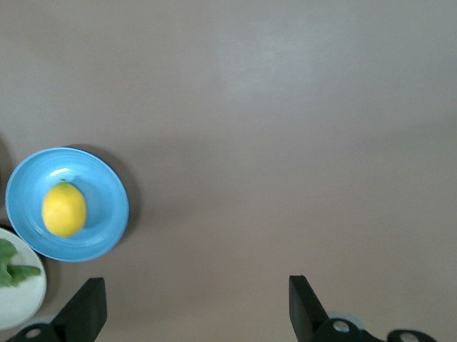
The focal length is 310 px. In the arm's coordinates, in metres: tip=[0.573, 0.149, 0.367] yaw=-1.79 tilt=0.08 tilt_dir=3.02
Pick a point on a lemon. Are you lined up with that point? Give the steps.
Lemon: pixel (64, 208)
Going straight down, the gripper lands at: (208, 159)
Offset right in the image: about -0.220 m
Offset up in the image: about -0.061 m
Image right, in the arm's axes = (cos(yaw), sin(yaw)) = (cos(-1.79), sin(-1.79)) = (-0.217, -0.976)
Image up, in the arm's axes = (-sin(yaw), cos(yaw)) = (0.976, -0.217)
Move = offset right * image right + offset up * image up = -0.220 * (-0.217, -0.976) + (-0.061) * (0.976, -0.217) = (-0.012, 0.228) m
Goal = tip + move = (0.573, 0.149) + (-0.012, 0.228) = (0.561, 0.377) m
Distance to move = sqrt((-0.012)^2 + 0.228^2) = 0.228 m
Lined up (within 0.02 m)? 0.228 >= 0.02, so no
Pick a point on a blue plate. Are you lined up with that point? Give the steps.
Blue plate: pixel (52, 166)
Going straight down, the gripper lands at: (208, 159)
Offset right in the image: about -0.260 m
Offset up in the image: about -0.006 m
Image right, in the arm's axes = (cos(yaw), sin(yaw)) = (cos(-1.79), sin(-1.79)) = (-0.217, -0.976)
Image up, in the arm's axes = (-sin(yaw), cos(yaw)) = (0.976, -0.217)
Move = offset right * image right + offset up * image up = -0.260 * (-0.217, -0.976) + (-0.006) * (0.976, -0.217) = (0.051, 0.255) m
Goal = tip + move = (0.573, 0.149) + (0.051, 0.255) = (0.624, 0.404) m
Distance to move = sqrt(0.051^2 + 0.255^2) = 0.260 m
Lined up (within 0.02 m)? 0.260 >= 0.02, so no
